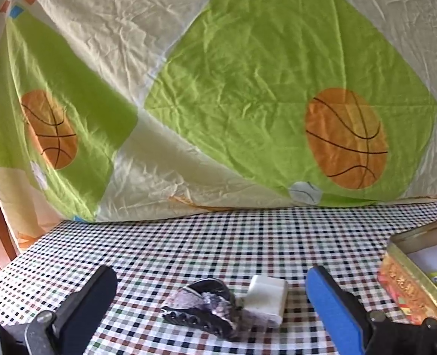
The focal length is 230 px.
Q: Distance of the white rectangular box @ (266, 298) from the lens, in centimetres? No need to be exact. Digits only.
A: 18
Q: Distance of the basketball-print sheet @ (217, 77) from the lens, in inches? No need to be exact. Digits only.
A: 12
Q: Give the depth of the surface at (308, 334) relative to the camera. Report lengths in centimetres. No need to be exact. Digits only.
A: 16
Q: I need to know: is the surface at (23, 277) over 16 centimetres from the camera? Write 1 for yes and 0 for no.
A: 1
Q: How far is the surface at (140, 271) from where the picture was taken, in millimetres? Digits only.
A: 264
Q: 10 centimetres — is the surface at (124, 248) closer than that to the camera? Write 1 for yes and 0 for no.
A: 0
